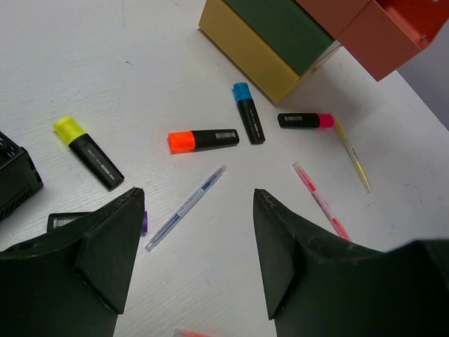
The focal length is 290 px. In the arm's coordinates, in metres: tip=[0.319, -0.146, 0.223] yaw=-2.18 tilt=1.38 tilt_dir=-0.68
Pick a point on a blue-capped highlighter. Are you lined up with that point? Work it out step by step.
Blue-capped highlighter: pixel (245, 103)
Where the gripper would land, going straight down: (141, 260)
Offset right in the picture ~ 0.132 m
Offset up in the picture ~ 0.242 m
Picture right, in the arm's axes = (cos(yaw), sin(yaw)) = (cos(-2.18), sin(-2.18)) = (-0.572, -0.820)
Picture up, in the arm's axes = (-sin(yaw), cos(yaw)) = (0.820, -0.572)
Move = offset right * picture right + offset up * picture up = 0.132 * (-0.572, -0.820) + 0.242 * (0.820, -0.572) = (0.123, -0.247) m
New position = tip + move = (0.319, -0.146) + (0.123, -0.247) = (0.442, -0.393) m
Distance to move = sqrt(0.123**2 + (-0.247)**2) = 0.276 m
Lined up (within 0.02 m)? 0.276 >= 0.02, so no
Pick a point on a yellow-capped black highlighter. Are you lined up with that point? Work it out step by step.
Yellow-capped black highlighter: pixel (68, 129)
Where the gripper would land, going straight down: (141, 260)
Offset right in the picture ~ -0.108 m
Offset up in the picture ~ 0.142 m
Picture right, in the arm's axes = (cos(yaw), sin(yaw)) = (cos(-2.18), sin(-2.18)) = (-0.572, -0.820)
Picture up, in the arm's axes = (-sin(yaw), cos(yaw)) = (0.820, -0.572)
Move = offset right * picture right + offset up * picture up = -0.108 * (-0.572, -0.820) + 0.142 * (0.820, -0.572) = (0.178, 0.007) m
New position = tip + move = (0.319, -0.146) + (0.178, 0.007) = (0.497, -0.139) m
Distance to move = sqrt(0.178**2 + 0.007**2) = 0.178 m
Lined up (within 0.02 m)? 0.178 >= 0.02, so no
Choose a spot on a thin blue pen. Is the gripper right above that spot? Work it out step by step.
Thin blue pen: pixel (191, 202)
Where the gripper would land, going straight down: (141, 260)
Offset right in the picture ~ 0.054 m
Offset up in the picture ~ 0.074 m
Picture right, in the arm's axes = (cos(yaw), sin(yaw)) = (cos(-2.18), sin(-2.18)) = (-0.572, -0.820)
Picture up, in the arm's axes = (-sin(yaw), cos(yaw)) = (0.820, -0.572)
Move = offset right * picture right + offset up * picture up = 0.054 * (-0.572, -0.820) + 0.074 * (0.820, -0.572) = (0.030, -0.087) m
New position = tip + move = (0.319, -0.146) + (0.030, -0.087) = (0.349, -0.233) m
Distance to move = sqrt(0.030**2 + (-0.087)**2) = 0.092 m
Lined up (within 0.02 m)? 0.092 >= 0.02, so no
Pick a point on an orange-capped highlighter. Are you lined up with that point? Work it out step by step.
Orange-capped highlighter: pixel (194, 140)
Where the gripper would land, going straight down: (141, 260)
Offset right in the picture ~ 0.051 m
Offset up in the picture ~ 0.158 m
Picture right, in the arm's axes = (cos(yaw), sin(yaw)) = (cos(-2.18), sin(-2.18)) = (-0.572, -0.820)
Picture up, in the arm's axes = (-sin(yaw), cos(yaw)) = (0.820, -0.572)
Move = offset right * picture right + offset up * picture up = 0.051 * (-0.572, -0.820) + 0.158 * (0.820, -0.572) = (0.100, -0.132) m
New position = tip + move = (0.319, -0.146) + (0.100, -0.132) = (0.419, -0.278) m
Distance to move = sqrt(0.100**2 + (-0.132)**2) = 0.166 m
Lined up (within 0.02 m)? 0.166 >= 0.02, so no
